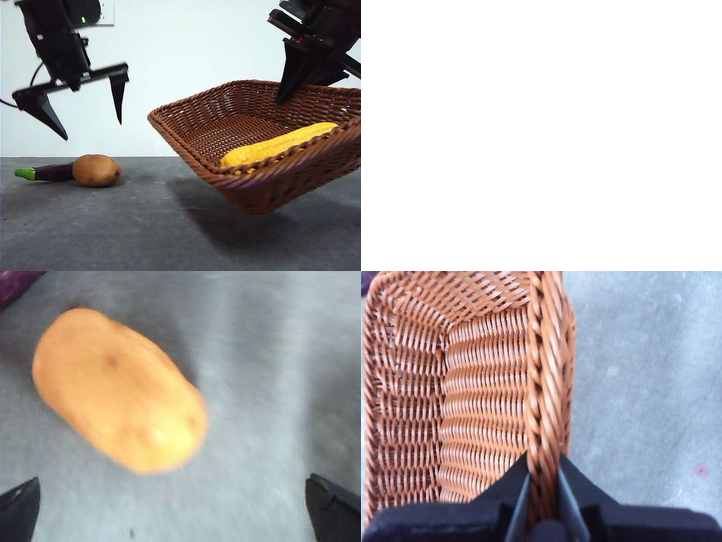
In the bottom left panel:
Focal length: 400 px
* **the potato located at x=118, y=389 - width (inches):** 2.3
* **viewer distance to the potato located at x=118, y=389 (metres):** 0.183
